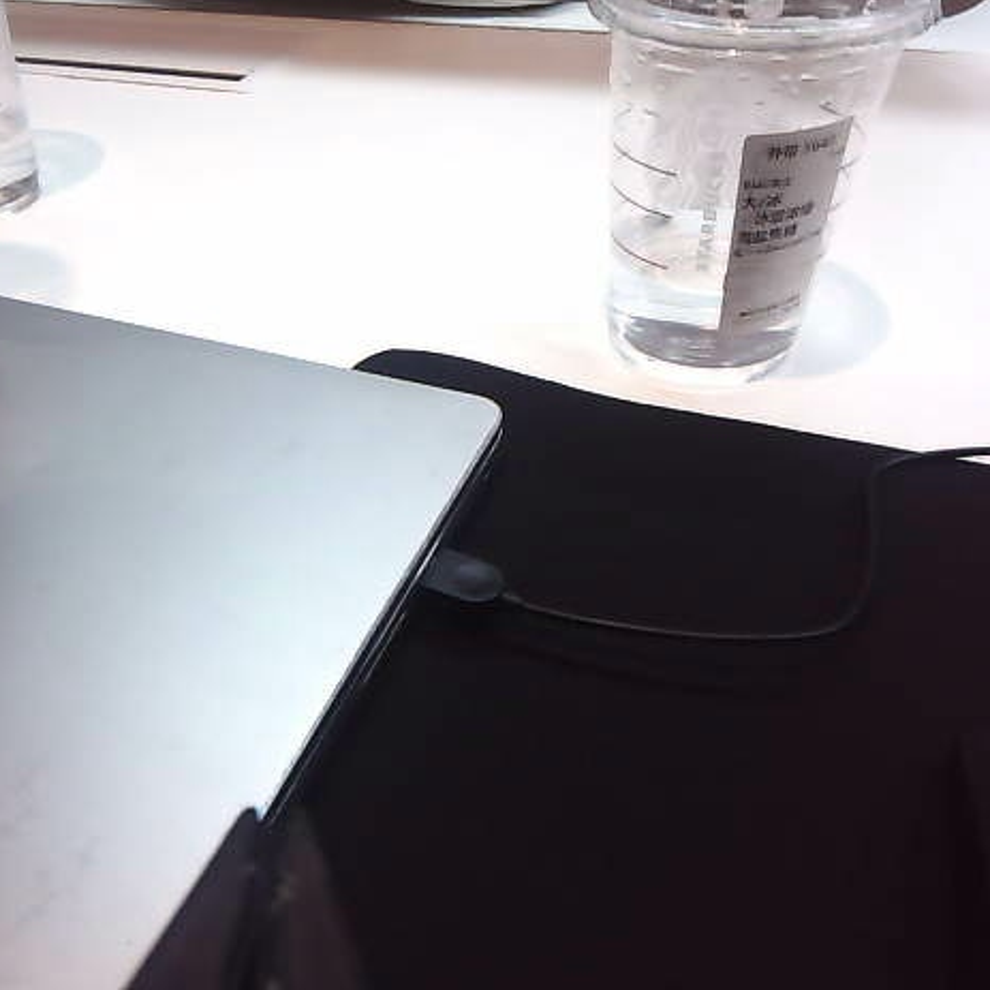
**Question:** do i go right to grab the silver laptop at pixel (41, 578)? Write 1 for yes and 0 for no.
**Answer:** 0

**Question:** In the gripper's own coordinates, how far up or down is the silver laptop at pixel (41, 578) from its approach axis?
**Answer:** Down: 7.0 centimetres.

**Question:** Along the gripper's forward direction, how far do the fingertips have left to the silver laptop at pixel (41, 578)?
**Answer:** Approx. 13.3 centimetres.

